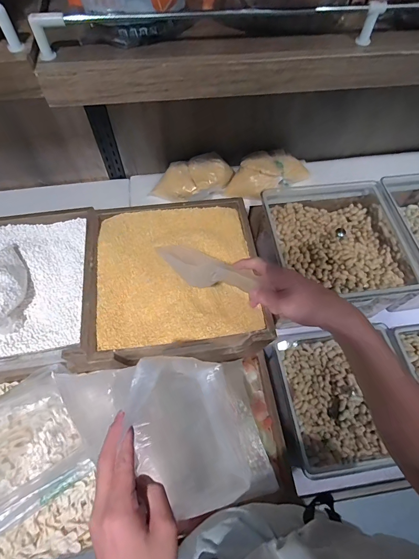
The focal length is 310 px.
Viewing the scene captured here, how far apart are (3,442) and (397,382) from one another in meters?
0.705

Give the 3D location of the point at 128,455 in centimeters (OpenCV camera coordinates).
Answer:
(-8.1, 17.6, 31.5)

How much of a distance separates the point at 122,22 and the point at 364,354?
48.2 cm

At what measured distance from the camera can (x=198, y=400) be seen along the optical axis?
0.475m

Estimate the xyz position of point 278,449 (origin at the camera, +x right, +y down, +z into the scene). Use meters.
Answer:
(0.147, 0.366, 0.675)

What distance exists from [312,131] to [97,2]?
618 millimetres

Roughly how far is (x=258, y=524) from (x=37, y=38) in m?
0.699

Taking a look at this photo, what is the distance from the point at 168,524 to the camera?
0.967 ft

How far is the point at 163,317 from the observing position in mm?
607

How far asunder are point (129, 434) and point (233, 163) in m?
0.688

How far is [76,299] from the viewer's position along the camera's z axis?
65.0 cm

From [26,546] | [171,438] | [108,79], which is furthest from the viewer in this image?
[26,546]

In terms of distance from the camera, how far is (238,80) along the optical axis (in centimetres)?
39.7

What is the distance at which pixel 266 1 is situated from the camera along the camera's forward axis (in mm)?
350

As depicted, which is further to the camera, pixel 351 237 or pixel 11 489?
pixel 351 237

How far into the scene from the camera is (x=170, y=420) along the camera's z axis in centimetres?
51.9

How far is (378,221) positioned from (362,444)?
1.798 ft

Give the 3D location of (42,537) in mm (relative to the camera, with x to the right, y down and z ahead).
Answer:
(-311, 481, 586)

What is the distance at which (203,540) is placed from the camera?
48.5cm

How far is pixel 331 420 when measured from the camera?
0.728 meters

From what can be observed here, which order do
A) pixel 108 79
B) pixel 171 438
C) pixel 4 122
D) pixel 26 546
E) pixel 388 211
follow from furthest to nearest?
1. pixel 388 211
2. pixel 4 122
3. pixel 26 546
4. pixel 171 438
5. pixel 108 79

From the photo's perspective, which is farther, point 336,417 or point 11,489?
point 336,417
